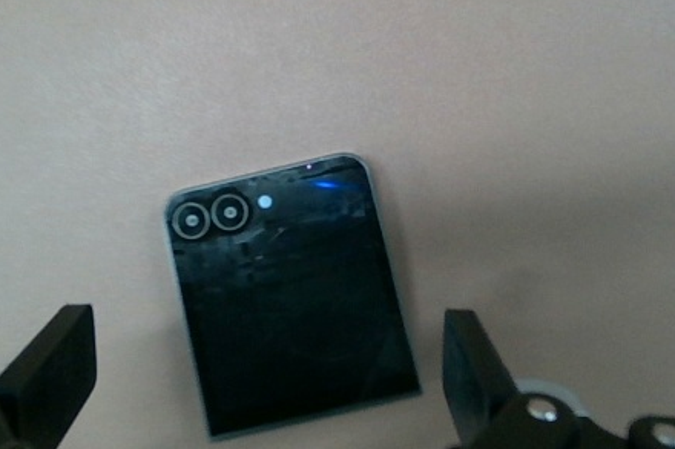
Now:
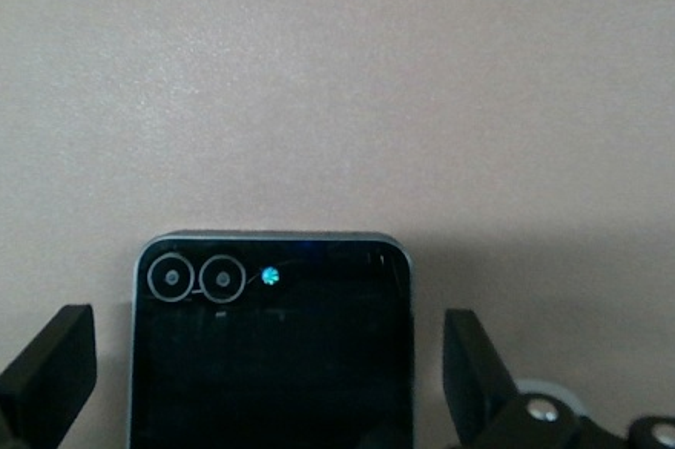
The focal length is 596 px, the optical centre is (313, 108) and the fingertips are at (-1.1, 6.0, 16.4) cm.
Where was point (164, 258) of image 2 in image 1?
[183, 207]
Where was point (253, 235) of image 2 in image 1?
[246, 176]
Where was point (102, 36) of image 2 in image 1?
[91, 54]
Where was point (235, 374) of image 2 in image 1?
[257, 283]
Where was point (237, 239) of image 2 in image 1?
[233, 181]
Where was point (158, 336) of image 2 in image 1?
[193, 266]
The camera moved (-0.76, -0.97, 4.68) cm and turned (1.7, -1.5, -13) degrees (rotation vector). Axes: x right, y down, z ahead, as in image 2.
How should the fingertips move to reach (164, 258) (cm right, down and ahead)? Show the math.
Match in image 1: (183, 207)
Lens distortion: small
Without the rotation = (183, 207) rotated by (-1.7, 1.5, 13) degrees = (178, 194)
Shift in y = 194 − 258 = -64 px
Pixels from centre = 194 − 108 = 86 px
Depth = (focal length × move down − pixels from centre × move ahead) ÷ shift = (596 × (-0.97) − 86 × 4.68) ÷ (-64) = (-578.12 − 402.48) ÷ (-64) = -980.6 ÷ (-64) = 15.3 cm
Right of the camera = (x − centre x) × depth ÷ focal length = (164 − 313) × 15.3 ÷ 596 = -3.8 cm
Down from the camera = (y − centre y) × depth ÷ focal length = (258 − 108) × 15.3 ÷ 596 = 3.9 cm
From the fingertips = (right, down, depth) − fingertips = (-3.8, 3.9, 15.3) − (-1.1, 6.0, 16.4) = (-2.7, -2.1, -1.1) cm
Between the fingers? no
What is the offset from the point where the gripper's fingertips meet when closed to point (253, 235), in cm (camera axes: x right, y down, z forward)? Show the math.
Match in image 1: (246, 176)
Lens distortion: small
Without the rotation = (246, 176) rotated by (-1.7, 1.5, 13) degrees = (246, 179)
Shift in y = 179 − 235 = -56 px
Pixels from centre = 179 − 108 = 71 px
Depth = (focal length × move down − pixels from centre × move ahead) ÷ shift = (596 × (-0.97) − 71 × 4.68) ÷ (-56) = (-578.12 − 332.28) ÷ (-56) = -910.4 ÷ (-56) = 16.3 cm
Right of the camera = (x − centre x) × depth ÷ focal length = (253 − 313) × 16.3 ÷ 596 = -1.6 cm
Down from the camera = (y − centre y) × depth ÷ focal length = (235 − 108) × 16.3 ÷ 596 = 3.5 cm
From the fingertips = (right, down, depth) − fingertips = (-1.6, 3.5, 16.3) − (-1.1, 6.0, 16.4) = (-0.5, -2.5, -0.1) cm
Between the fingers? no
